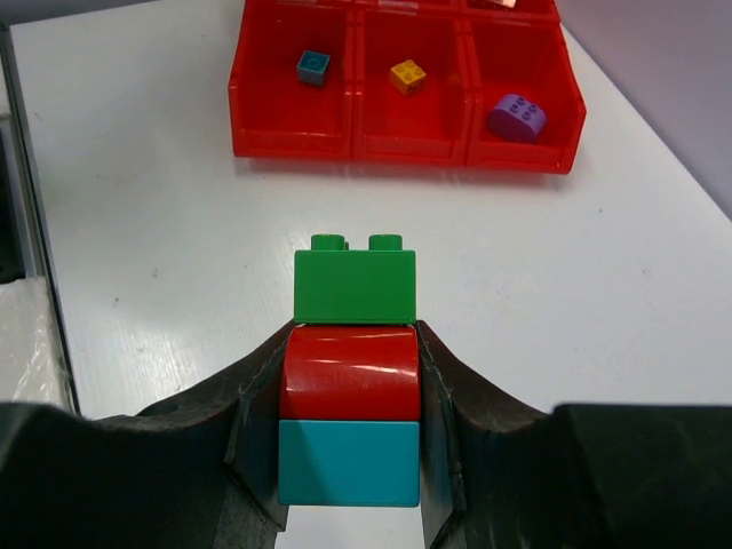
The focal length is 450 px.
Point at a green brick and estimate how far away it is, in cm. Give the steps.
Position in the image: (344, 286)
Edges: (295, 279), (415, 279)
Size in pixels = 415 - 295 = 120 px
Real size: about 3.1 cm
Depth = focal length * real size / size in pixels = 450 * 3.1 / 120 = 11.6 cm
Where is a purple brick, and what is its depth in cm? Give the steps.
Position in the image: (517, 120)
Edges: (494, 108), (540, 132)
Size in pixels = sqrt((540 - 494)^2 + (132 - 108)^2) = 52 px
Real size: about 5.8 cm
Depth = focal length * real size / size in pixels = 450 * 5.8 / 52 = 50.2 cm
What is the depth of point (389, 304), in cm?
11.5
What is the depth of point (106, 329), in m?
0.396
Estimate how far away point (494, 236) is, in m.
0.477
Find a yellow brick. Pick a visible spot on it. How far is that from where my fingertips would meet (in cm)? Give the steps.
Where the fingertips would meet: pixel (359, 328), depth: about 14.9 cm
Yellow brick: pixel (407, 77), depth: about 53.3 cm
Forward = object depth - fingertip depth = 53.3 - 14.9 = 38.4 cm
Right of the fingertips: about 4.4 cm
Down from the fingertips: about -25.1 cm
Distance = sqrt(forward^2 + right^2 + down^2) = sqrt(38.4^2 + 4.4^2 + (-25.1)^2) = 46.1 cm
